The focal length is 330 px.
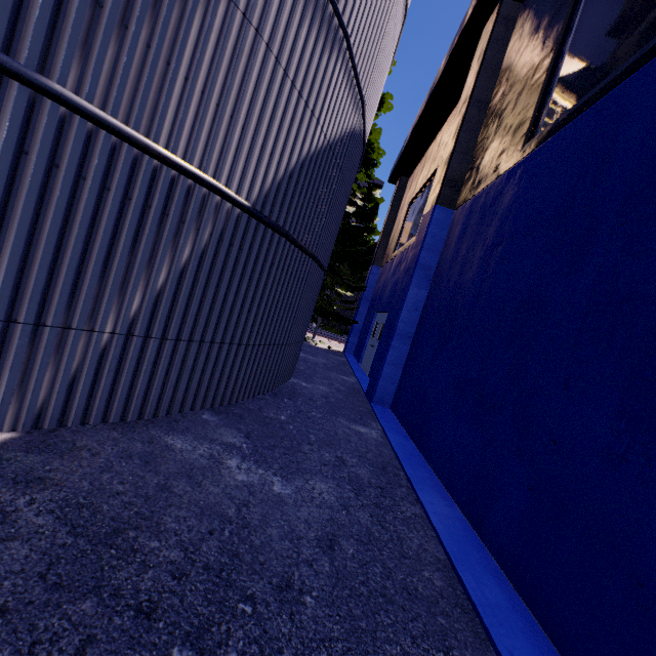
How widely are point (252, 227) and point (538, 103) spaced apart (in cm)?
506

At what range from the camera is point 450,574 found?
2.81 metres

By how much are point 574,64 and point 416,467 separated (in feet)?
20.7

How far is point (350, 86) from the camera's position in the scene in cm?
561

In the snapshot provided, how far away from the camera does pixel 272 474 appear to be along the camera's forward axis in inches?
138

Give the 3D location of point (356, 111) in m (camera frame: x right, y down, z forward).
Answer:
(0.53, -4.08, 6.17)

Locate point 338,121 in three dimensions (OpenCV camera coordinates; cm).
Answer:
(18, -353, 561)

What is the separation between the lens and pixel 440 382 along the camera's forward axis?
5.61m

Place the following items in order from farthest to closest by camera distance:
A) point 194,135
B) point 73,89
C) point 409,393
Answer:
1. point 409,393
2. point 194,135
3. point 73,89

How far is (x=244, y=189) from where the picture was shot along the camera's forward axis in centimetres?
410

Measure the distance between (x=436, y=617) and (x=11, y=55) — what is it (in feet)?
16.3

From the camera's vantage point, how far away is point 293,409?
230 inches

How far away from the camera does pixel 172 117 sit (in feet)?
10.4

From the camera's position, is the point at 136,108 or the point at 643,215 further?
the point at 136,108

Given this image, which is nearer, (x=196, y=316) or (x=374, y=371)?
(x=196, y=316)

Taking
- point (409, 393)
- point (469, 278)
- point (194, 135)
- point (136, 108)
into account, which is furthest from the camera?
point (409, 393)

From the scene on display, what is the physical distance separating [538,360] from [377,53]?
6.41m

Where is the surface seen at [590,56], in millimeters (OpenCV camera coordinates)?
(3529, -3639, 4402)

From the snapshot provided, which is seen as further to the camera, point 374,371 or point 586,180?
point 374,371

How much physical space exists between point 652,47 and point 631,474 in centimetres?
398

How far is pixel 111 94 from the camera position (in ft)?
9.07

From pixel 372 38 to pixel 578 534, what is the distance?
759 centimetres

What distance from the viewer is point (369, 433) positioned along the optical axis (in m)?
5.88
